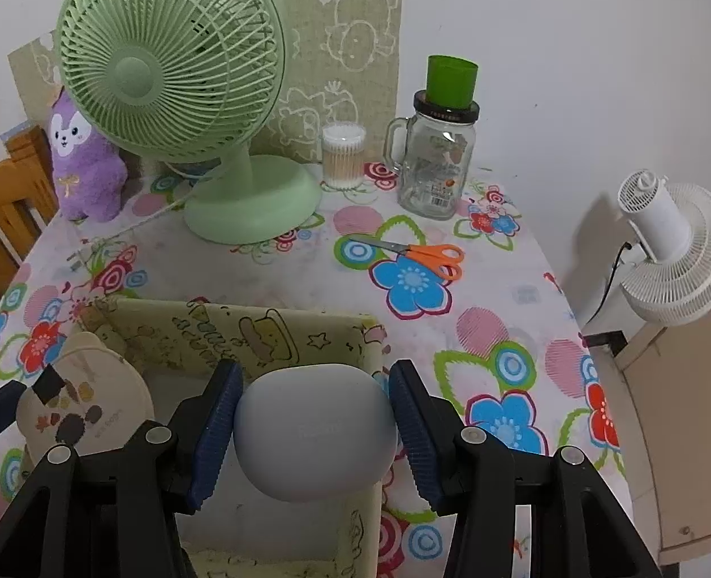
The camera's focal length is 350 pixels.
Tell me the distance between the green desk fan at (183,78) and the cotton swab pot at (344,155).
0.239 m.

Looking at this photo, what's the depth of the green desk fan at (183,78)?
0.189 m.

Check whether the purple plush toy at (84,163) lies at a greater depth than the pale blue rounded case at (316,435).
Yes.

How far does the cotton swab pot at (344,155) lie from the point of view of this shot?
0.403 m.

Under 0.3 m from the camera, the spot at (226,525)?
Yes.

